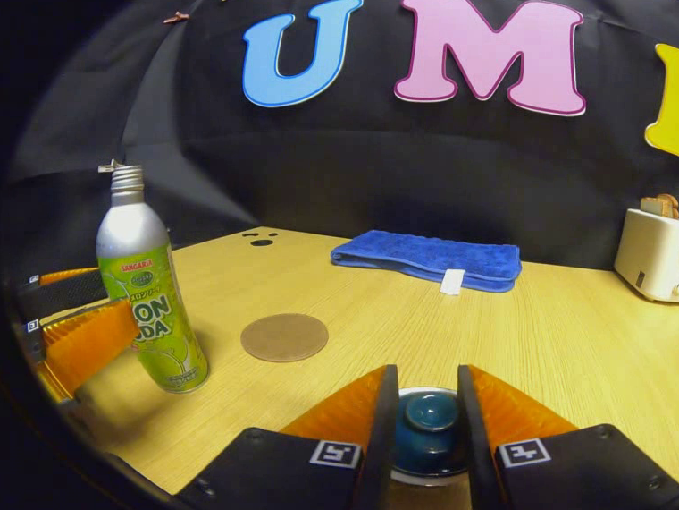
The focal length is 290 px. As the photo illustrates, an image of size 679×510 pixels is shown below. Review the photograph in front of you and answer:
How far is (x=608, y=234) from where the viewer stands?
42.4 centimetres

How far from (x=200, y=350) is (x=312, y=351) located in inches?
4.54

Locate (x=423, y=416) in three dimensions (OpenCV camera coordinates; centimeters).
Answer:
(3.2, 8.5, 10.9)

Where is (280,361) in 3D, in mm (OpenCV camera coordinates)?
(-65, 116, 263)

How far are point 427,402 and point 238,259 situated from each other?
56.1 centimetres

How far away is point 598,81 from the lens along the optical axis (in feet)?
0.899

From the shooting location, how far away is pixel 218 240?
2.555 feet

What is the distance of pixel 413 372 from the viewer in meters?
0.243

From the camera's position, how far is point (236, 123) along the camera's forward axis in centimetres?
68.5

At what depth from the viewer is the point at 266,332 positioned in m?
0.313

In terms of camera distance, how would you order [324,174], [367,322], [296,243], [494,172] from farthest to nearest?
[296,243], [324,174], [494,172], [367,322]

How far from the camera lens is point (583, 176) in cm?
39.9

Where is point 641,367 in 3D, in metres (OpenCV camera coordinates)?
(0.307, 0.152, 0.154)

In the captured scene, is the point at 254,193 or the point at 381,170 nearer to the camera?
the point at 381,170

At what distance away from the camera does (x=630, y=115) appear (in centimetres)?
27.0

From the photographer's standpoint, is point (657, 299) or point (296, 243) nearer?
point (657, 299)

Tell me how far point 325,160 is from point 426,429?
0.643 meters

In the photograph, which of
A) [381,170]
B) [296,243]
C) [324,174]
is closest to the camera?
[381,170]

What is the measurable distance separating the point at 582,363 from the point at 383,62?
0.669 metres

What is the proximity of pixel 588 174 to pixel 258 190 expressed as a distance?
82.6 centimetres

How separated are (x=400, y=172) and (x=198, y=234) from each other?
2.263ft

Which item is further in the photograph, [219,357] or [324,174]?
[324,174]

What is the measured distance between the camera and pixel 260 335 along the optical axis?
0.307 meters
